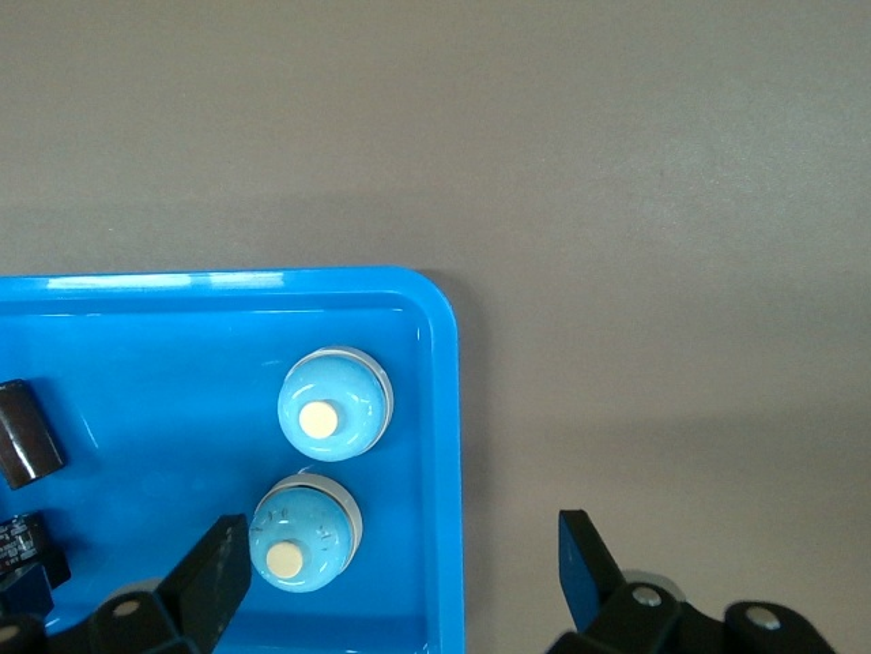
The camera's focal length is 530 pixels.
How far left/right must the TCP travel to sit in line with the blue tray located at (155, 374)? 160 mm to the left
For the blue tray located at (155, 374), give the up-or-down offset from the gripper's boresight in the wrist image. 14 mm up
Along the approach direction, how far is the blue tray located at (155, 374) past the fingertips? 160 mm
